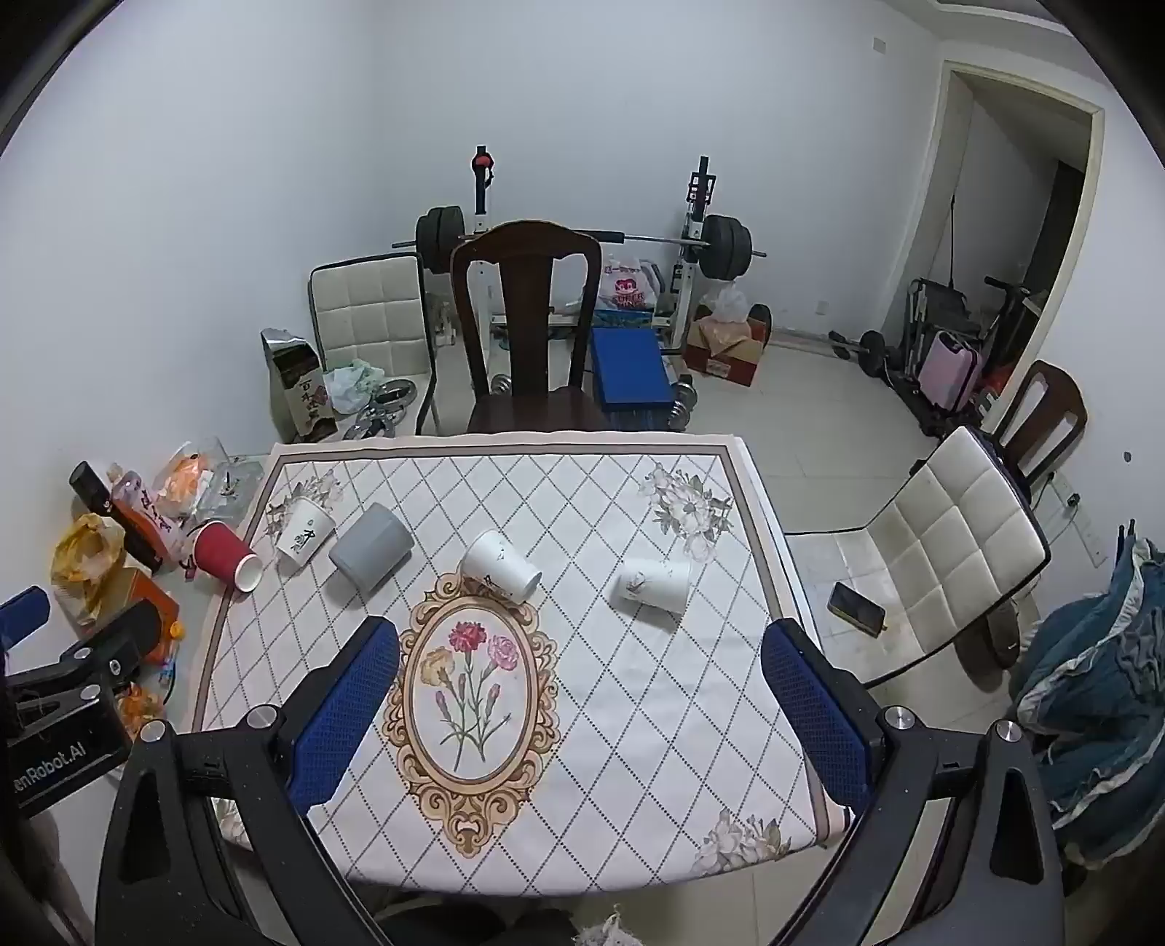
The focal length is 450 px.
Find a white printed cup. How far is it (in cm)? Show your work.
Pixel: (645, 583)
Edge pixels: (616, 579), (689, 588)
Apparent span = √((689 − 616)² + (588 − 579)²) = 74 px
True span ≈ 9.4 cm
Depth = focal length × true span / apparent span = 450 × 9.4 / 74 = 57.2 cm
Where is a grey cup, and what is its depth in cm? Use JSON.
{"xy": [378, 540], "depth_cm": 55.4}
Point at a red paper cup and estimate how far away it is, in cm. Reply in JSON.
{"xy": [224, 557], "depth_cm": 51.2}
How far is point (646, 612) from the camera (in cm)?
58.1
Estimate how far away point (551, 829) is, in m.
0.392
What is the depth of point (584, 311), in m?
1.270
